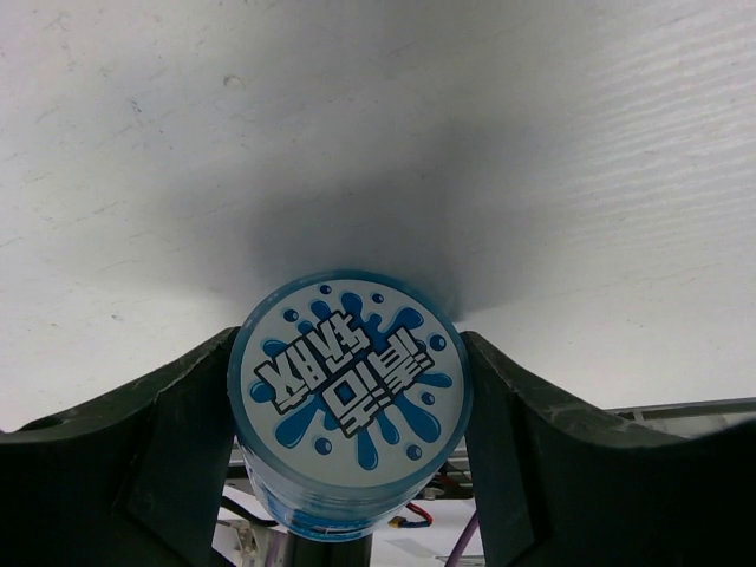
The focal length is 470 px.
Operator: Planning a pinch grasp: is the blue-lidded container narrower than the 4.4 cm finger gap? Write 1 for yes and 0 for no.
Robot: 0
Operator: How much distance separates the camera from the blue-lidded container, in centimetres? Number only.
Robot: 11.7
